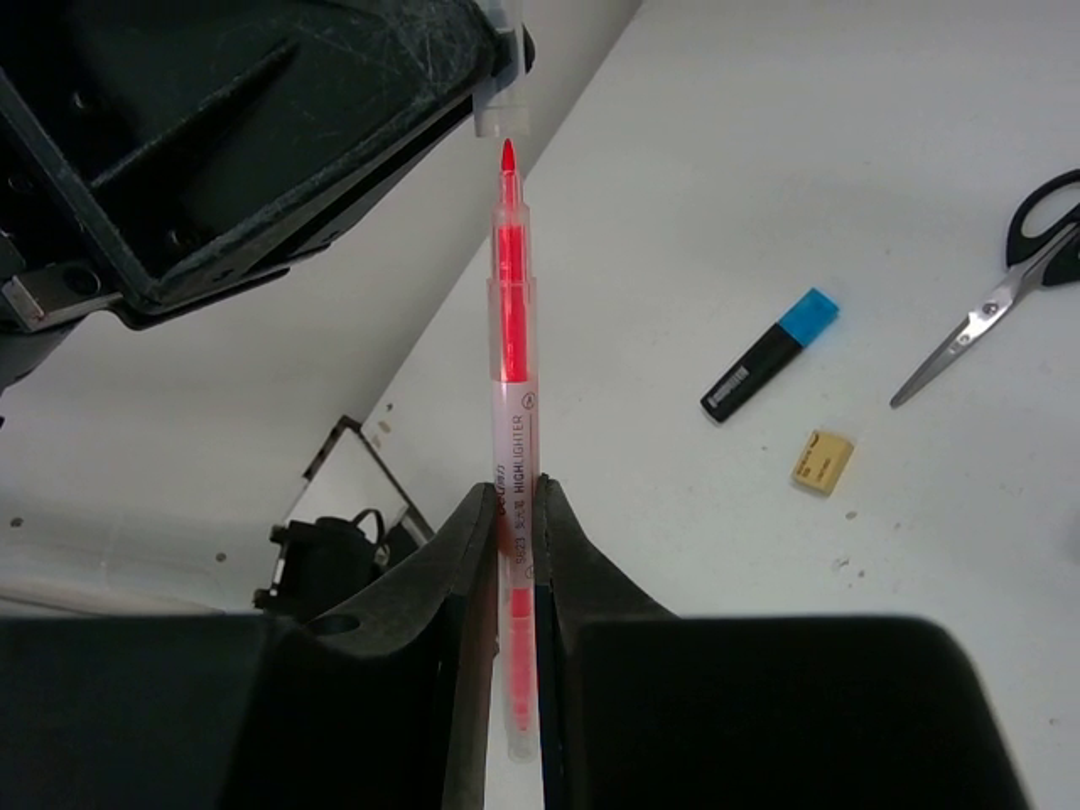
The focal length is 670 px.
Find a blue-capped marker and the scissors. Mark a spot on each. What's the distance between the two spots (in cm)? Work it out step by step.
Blue-capped marker: pixel (807, 319), depth ≈ 42.3 cm
Scissors: pixel (1043, 260), depth ≈ 35.0 cm
Difference across the image ≈ 10.0 cm
Depth difference = 42.3 − 35.0 = 7.3 cm
Distance = √(difference across the image² + depth difference²) = √(10.0² + 7.3²) = 12.4 cm
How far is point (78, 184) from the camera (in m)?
0.123
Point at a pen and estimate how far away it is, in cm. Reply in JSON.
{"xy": [512, 287], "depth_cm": 11.8}
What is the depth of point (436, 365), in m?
0.730
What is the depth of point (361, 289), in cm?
76.4
